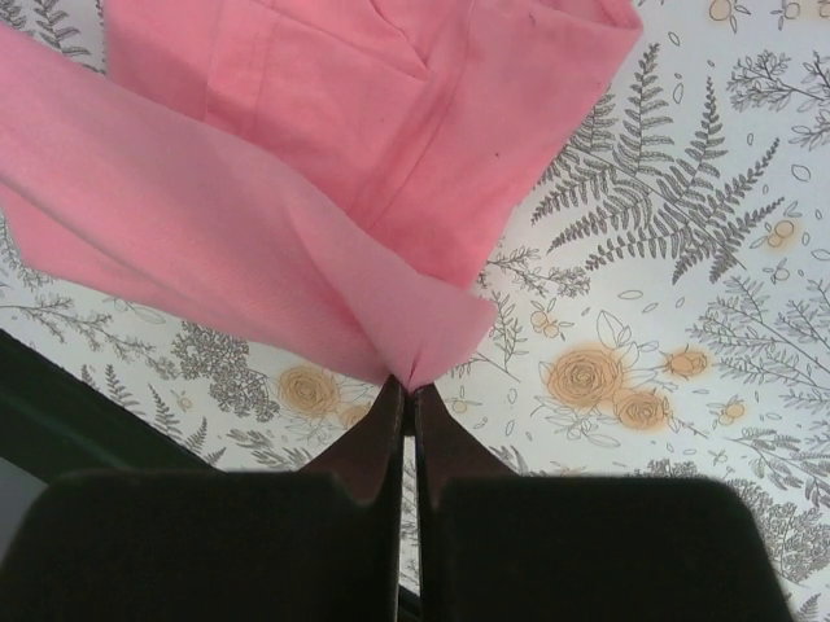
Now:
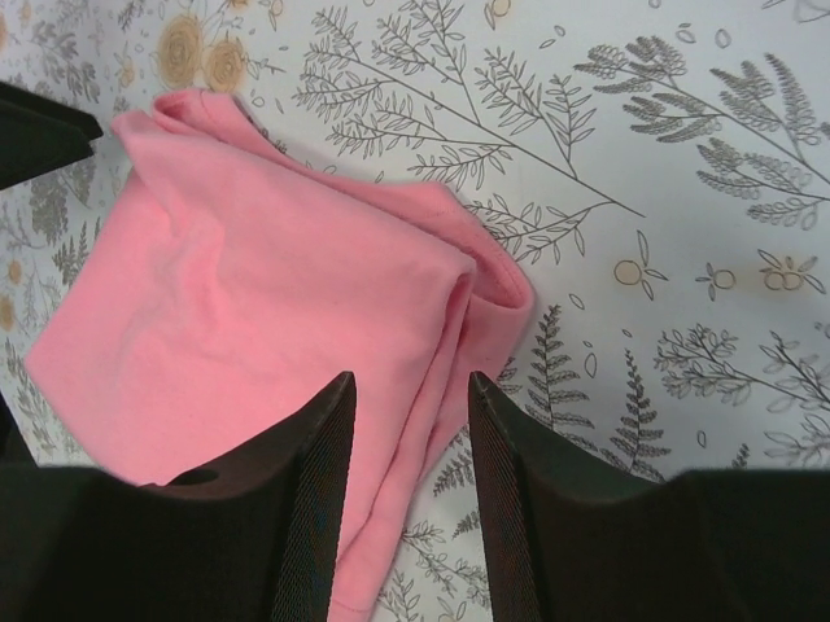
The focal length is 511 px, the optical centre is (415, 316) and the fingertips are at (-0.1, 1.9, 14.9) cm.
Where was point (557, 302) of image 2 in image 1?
[657, 40]
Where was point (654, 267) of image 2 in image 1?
[741, 4]
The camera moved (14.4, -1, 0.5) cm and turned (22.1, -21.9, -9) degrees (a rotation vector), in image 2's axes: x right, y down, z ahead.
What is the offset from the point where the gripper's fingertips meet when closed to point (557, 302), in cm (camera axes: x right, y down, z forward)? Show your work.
Same point in image 1: (657, 40)
Lens distortion: small
With the camera's turn undone = (657, 40) rotated by (-22.1, 21.9, 9) degrees = (946, 278)
Parallax in x = 946 − 557 = 389 px
Pixels from centre = 946 − 415 = 531 px
Depth = (focal length × move right − pixels from centre × move ahead) / parallax = (511 × 14.4 − 531 × 0.5) / 389 = (7358.4 − 265.5) / 389 = 7092.9 / 389 = 18.2 cm
Right of the camera = (x − centre x) × depth / focal length = (557 − 415) × 18.2 / 511 = 5.1 cm
Down from the camera = (y − centre y) × depth / focal length = (302 − 316) × 18.2 / 511 = -0.5 cm
From the fingertips = (right, down, depth) − fingertips = (5.1, -0.5, 18.2) − (-0.1, 1.9, 14.9) = (5.2, -2.4, 3.3) cm
Would the fingertips close on that exact spot? no
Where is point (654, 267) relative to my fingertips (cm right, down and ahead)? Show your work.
Same point in image 1: (741, 4)
Lens distortion: small
With the camera's turn undone = (741, 4) rotated by (-22.1, 21.9, 9) degrees = (1077, 244)
Parallax in x = 1077 − 654 = 423 px
Pixels from centre = 1077 − 415 = 662 px
Depth = (focal length × move right − pixels from centre × move ahead) / parallax = (511 × 14.4 − 662 × 0.5) / 423 = (7358.4 − 331) / 423 = 7027.4 / 423 = 16.6 cm
Right of the camera = (x − centre x) × depth / focal length = (654 − 415) × 16.6 / 511 = 7.8 cm
Down from the camera = (y − centre y) × depth / focal length = (267 − 316) × 16.6 / 511 = -1.6 cm
From the fingertips = (right, down, depth) − fingertips = (7.8, -1.6, 16.6) − (-0.1, 1.9, 14.9) = (7.9, -3.5, 1.7) cm
Would the fingertips close on that exact spot? no
